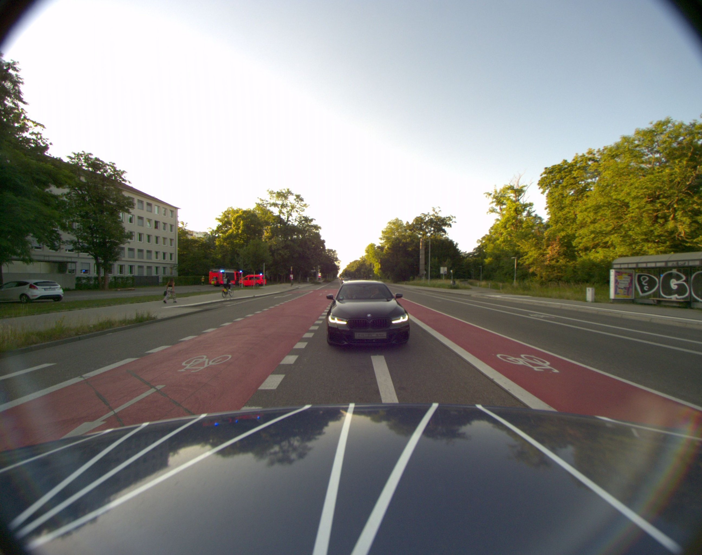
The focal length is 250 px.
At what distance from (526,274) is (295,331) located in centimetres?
3618

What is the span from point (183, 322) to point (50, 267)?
38156 mm

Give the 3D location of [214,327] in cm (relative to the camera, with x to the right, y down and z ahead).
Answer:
(-492, 169, 882)

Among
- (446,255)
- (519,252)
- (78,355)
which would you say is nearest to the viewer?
(78,355)

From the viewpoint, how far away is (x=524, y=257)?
3079cm

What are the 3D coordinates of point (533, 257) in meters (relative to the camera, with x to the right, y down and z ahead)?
(22.11, -2.71, 30.03)

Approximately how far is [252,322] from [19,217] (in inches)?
584

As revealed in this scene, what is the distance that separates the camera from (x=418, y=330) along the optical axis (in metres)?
7.67

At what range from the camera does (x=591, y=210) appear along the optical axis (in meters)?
26.6

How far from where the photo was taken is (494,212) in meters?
56.7

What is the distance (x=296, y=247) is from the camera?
2082 inches

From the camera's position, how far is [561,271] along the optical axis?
28965 mm

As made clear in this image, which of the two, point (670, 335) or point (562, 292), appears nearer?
point (670, 335)

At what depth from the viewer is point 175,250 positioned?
56.2 metres

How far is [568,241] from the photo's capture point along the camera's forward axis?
29873mm

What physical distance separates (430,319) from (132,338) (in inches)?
393

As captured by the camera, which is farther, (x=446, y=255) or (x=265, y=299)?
(x=446, y=255)

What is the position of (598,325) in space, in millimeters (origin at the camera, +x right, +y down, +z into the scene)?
(9354, 1698, 9385)

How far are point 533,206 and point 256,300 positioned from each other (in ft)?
204

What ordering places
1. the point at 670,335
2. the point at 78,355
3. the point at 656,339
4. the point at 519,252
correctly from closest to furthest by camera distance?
1. the point at 78,355
2. the point at 656,339
3. the point at 670,335
4. the point at 519,252

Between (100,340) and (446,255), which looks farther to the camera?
(446,255)

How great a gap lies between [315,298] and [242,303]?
5.42 metres

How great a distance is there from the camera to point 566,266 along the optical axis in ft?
95.7
